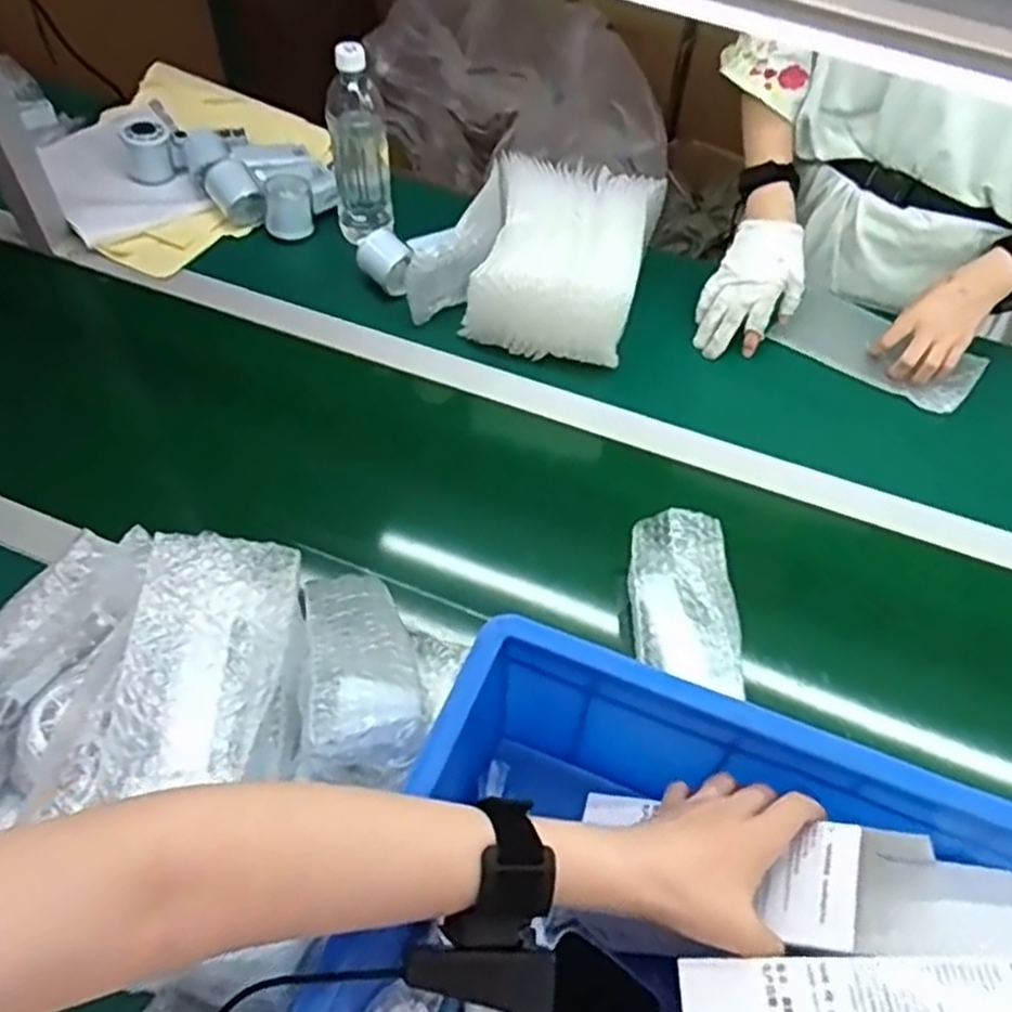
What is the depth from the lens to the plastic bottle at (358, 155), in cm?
92.8
